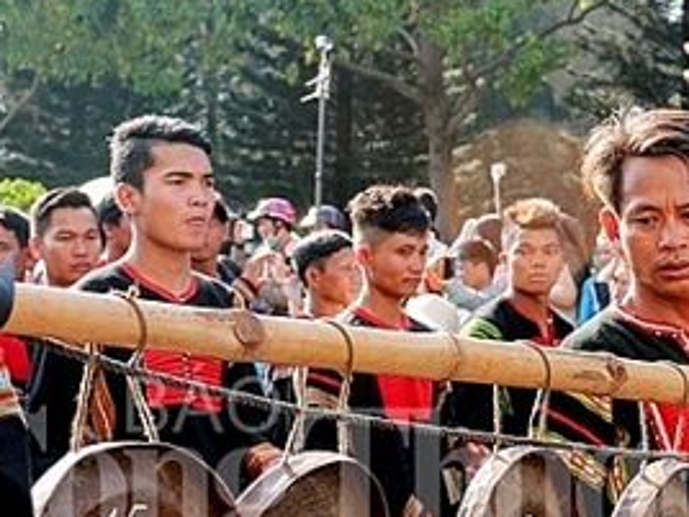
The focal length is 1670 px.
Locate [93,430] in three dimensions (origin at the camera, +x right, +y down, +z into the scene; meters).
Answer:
(-0.51, 0.35, 3.47)

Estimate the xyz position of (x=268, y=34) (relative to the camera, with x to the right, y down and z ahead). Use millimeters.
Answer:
(-1356, -4008, 29918)

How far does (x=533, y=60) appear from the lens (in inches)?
866

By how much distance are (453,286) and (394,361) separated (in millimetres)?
7602

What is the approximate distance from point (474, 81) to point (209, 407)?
1878cm

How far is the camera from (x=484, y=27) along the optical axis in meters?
21.4

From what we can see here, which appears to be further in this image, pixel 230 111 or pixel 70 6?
pixel 230 111

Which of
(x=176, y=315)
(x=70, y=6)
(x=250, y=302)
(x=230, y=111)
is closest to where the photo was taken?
(x=176, y=315)

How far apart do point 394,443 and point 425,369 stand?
1.98 m

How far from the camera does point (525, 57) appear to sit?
22012 millimetres

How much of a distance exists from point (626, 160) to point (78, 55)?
21.4m

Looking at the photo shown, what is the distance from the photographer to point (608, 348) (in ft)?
11.0

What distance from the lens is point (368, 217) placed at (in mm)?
5413

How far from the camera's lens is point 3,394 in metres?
1.56

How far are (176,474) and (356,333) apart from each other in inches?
18.4

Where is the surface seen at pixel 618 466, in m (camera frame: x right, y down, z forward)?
(0.52, 0.40, 3.20)

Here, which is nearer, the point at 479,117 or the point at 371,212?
the point at 371,212

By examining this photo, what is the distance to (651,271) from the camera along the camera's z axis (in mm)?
3392

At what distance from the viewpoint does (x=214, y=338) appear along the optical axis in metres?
2.46

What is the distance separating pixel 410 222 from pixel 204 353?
2958mm

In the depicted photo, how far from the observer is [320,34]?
2230 centimetres

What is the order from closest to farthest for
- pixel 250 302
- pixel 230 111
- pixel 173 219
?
pixel 173 219, pixel 250 302, pixel 230 111

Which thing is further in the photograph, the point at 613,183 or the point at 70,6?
the point at 70,6
